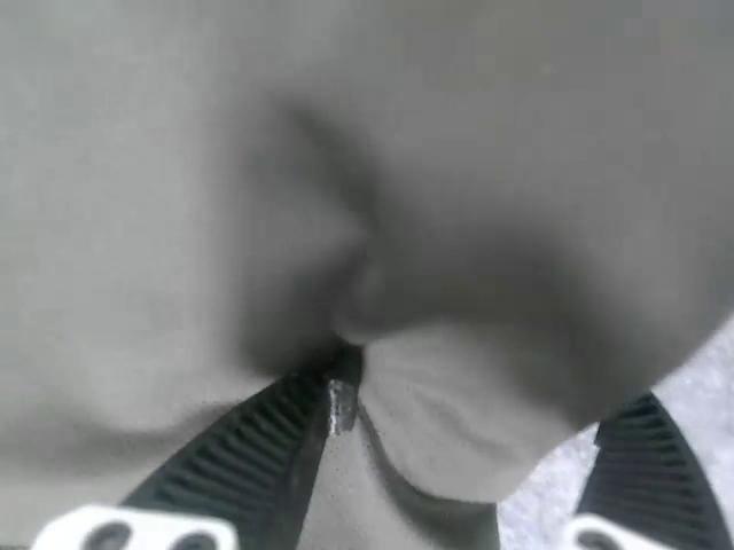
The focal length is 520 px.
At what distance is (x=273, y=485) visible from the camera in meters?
0.089

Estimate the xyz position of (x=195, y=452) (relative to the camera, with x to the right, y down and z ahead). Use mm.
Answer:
(-32, 31, 91)

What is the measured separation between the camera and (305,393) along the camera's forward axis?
0.370ft

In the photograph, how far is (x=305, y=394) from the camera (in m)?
0.112

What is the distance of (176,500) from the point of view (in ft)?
0.269

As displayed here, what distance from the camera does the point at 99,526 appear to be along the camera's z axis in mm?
72

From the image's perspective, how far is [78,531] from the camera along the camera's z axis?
0.072 meters

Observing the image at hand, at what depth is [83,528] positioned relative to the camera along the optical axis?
7.2 cm

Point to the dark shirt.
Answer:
[229, 229]

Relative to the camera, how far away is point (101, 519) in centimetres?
7.3
